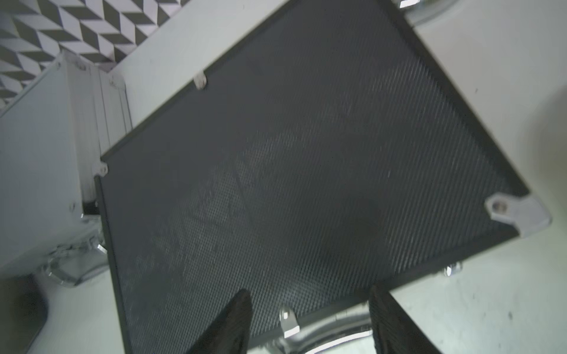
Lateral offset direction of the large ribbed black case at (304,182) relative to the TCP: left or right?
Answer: right
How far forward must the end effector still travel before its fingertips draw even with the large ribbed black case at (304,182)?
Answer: approximately 59 millimeters
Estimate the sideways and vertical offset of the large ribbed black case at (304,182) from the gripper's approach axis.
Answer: right: 11 millimeters, up: 26 millimeters
